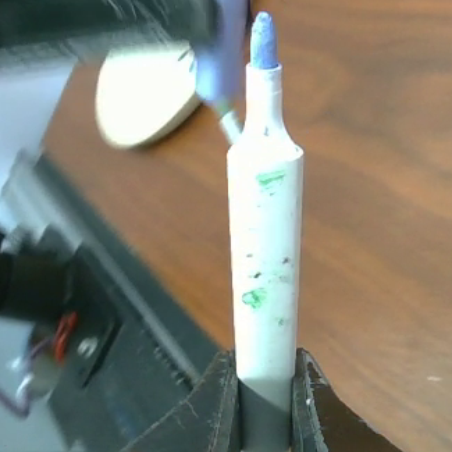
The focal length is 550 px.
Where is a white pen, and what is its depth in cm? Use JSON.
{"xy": [266, 164], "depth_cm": 9.0}
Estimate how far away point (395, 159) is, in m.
0.289
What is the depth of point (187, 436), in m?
0.089
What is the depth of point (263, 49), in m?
0.083
